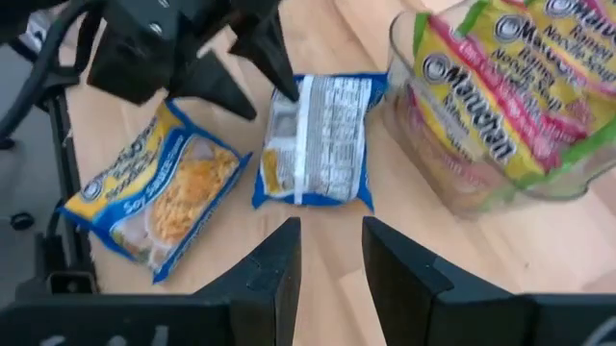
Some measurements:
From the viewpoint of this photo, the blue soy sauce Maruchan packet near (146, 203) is 26 cm away.
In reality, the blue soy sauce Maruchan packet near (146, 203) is 13 cm wide.
